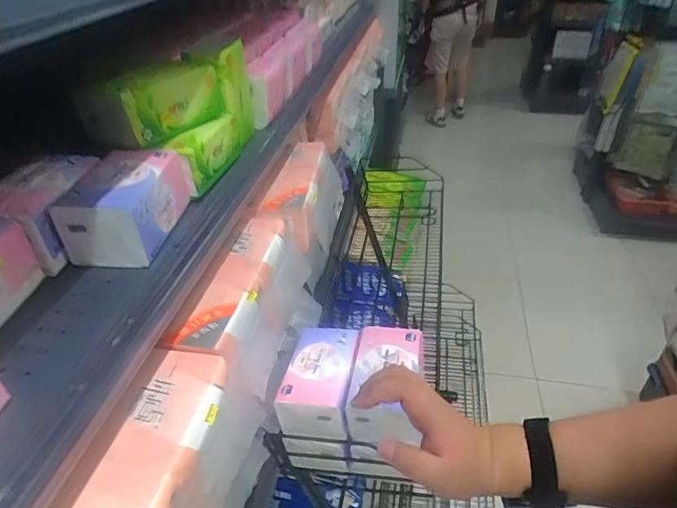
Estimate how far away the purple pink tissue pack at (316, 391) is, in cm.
70.5
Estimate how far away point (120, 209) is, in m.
0.53
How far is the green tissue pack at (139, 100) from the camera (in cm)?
65.3
